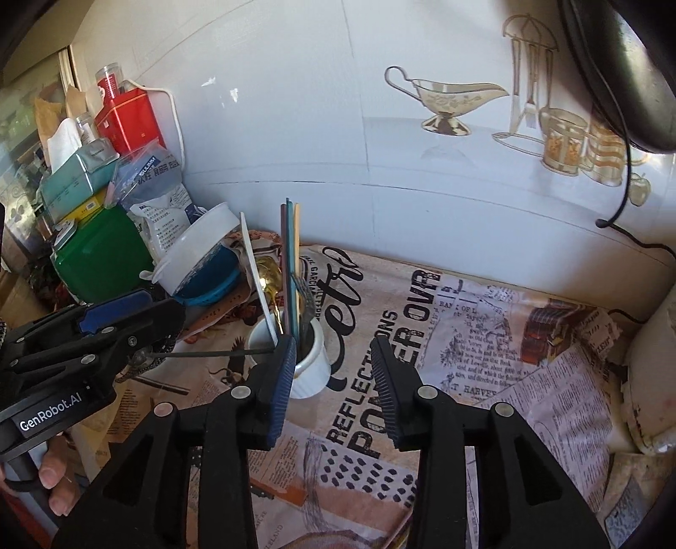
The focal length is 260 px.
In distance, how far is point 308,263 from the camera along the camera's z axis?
18.74 inches

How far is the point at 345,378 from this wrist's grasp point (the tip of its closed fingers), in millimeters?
225

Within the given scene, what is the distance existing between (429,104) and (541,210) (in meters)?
0.186

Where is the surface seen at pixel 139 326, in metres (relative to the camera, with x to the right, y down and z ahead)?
(-0.093, 0.023, 0.101)

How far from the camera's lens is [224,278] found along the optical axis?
427 millimetres

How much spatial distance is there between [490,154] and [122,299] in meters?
0.363

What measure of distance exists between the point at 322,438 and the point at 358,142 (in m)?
0.369

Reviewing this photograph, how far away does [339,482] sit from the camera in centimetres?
23.4

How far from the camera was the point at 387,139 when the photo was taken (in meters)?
0.274

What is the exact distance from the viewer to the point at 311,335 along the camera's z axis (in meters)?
0.287

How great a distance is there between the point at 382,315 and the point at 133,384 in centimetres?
46.5

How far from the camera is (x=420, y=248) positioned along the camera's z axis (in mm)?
369

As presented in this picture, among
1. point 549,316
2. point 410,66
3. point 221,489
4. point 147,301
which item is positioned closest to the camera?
point 221,489

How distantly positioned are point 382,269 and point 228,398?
33.4 centimetres

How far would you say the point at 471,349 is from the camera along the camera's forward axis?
0.322 meters

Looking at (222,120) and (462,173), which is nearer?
(462,173)

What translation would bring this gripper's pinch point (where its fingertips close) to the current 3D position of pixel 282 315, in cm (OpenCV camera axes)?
(-5.9, 0.8, 18.0)

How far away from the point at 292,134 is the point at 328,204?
11.9cm

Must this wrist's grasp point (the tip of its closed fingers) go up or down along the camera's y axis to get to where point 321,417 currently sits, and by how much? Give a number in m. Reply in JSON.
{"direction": "down", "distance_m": 0.138}

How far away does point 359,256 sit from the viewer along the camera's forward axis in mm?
391

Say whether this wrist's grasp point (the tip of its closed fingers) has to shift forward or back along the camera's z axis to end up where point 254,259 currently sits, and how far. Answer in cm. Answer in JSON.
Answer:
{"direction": "forward", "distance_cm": 16.0}

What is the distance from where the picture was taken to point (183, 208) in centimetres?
39.9

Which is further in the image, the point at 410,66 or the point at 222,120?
the point at 222,120

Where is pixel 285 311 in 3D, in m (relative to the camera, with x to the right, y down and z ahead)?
(-0.052, 0.038, 0.301)

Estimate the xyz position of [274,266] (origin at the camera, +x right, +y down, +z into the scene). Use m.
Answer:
(-0.064, -0.014, 0.295)

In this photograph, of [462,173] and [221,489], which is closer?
[221,489]

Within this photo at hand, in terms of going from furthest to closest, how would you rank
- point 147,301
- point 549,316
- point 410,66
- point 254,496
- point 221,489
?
point 549,316 > point 254,496 > point 410,66 > point 147,301 > point 221,489
